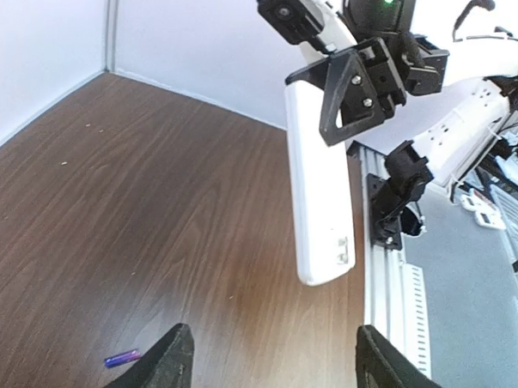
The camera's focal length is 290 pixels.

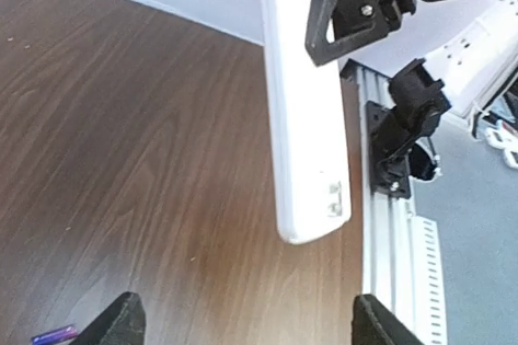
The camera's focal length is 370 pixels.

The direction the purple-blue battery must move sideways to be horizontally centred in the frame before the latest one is right.
